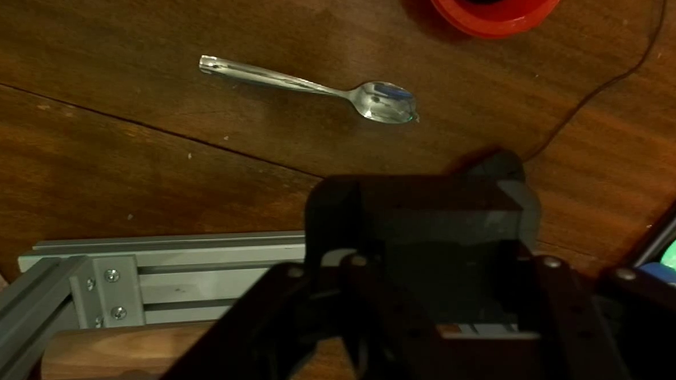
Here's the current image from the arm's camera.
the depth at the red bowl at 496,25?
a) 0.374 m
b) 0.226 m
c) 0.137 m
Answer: a)
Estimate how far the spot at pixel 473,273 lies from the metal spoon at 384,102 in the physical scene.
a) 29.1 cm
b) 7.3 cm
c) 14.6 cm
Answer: a)
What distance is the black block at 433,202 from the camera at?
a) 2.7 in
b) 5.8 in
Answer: b)
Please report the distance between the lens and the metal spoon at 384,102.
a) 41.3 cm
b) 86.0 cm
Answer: a)
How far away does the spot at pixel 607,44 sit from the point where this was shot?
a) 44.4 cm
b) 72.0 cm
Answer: a)
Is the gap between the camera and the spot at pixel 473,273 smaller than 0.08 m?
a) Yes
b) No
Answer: b)
